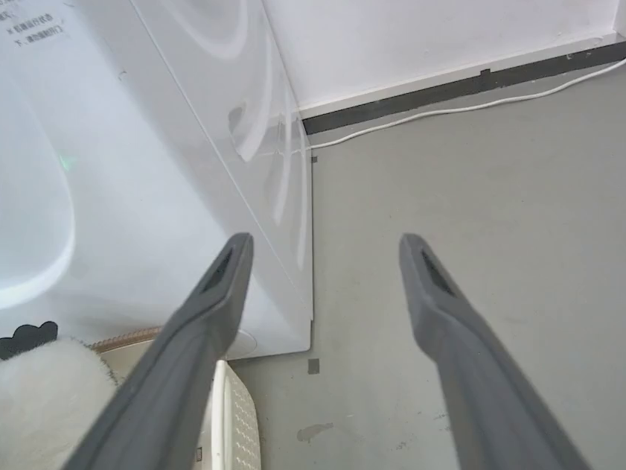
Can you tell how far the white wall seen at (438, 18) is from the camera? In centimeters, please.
65.6 centimeters
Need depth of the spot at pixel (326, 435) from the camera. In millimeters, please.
445 millimeters
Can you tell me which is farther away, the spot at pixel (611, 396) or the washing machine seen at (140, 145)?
the spot at pixel (611, 396)
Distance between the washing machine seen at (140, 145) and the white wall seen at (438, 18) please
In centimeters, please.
64.5 centimeters
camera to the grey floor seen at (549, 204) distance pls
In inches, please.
22.2 inches
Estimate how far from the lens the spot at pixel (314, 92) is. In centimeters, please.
76.2 centimeters
